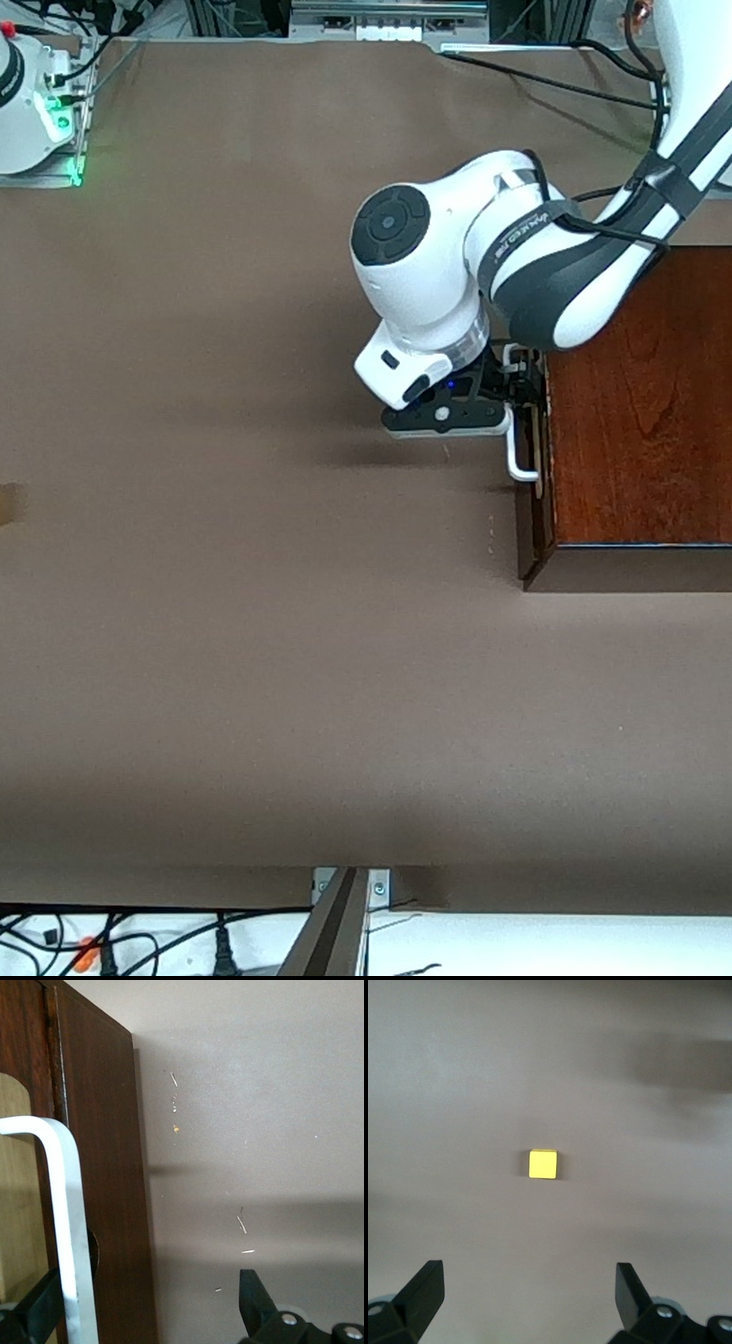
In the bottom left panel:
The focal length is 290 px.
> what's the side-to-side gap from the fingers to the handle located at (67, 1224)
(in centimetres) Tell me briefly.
About 3.3 centimetres to the left, I think.
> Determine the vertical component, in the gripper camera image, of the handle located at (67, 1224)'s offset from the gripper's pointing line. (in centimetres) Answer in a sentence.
Offset is 4.2 centimetres up.
